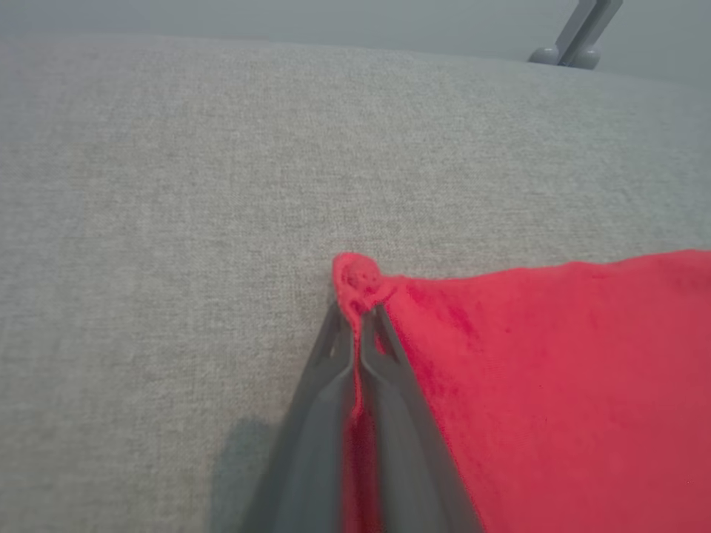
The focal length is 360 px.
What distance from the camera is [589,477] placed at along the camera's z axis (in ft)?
0.317

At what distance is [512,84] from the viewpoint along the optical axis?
0.217 meters

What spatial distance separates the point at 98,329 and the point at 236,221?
53 millimetres

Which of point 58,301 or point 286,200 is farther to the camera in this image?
point 286,200

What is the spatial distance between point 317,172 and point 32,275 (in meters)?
0.099

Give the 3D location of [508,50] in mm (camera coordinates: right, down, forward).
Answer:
(213, -301, 505)

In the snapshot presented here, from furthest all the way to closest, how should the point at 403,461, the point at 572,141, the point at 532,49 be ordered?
the point at 532,49 → the point at 572,141 → the point at 403,461

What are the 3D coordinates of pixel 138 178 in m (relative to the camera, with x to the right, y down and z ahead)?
(-0.078, -0.032, 0.133)

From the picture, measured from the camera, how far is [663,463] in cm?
10.1

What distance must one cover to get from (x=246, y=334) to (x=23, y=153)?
0.113 meters

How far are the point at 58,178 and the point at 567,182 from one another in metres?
0.209

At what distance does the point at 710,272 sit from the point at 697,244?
0.079 ft

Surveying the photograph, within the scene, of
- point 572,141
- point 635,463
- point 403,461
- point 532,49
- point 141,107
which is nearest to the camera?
point 403,461

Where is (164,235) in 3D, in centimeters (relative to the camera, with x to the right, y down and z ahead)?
(-6.3, -1.0, 12.1)

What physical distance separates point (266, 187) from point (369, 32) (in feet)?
1.342

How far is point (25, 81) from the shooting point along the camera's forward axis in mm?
158

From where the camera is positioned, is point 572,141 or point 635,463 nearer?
point 635,463

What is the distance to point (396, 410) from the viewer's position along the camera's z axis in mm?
69

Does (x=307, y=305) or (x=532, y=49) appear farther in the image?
(x=532, y=49)

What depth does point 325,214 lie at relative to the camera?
13.6 cm

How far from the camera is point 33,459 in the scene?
0.084 m

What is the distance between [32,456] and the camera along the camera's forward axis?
0.275 ft

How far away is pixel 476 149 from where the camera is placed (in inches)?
6.78
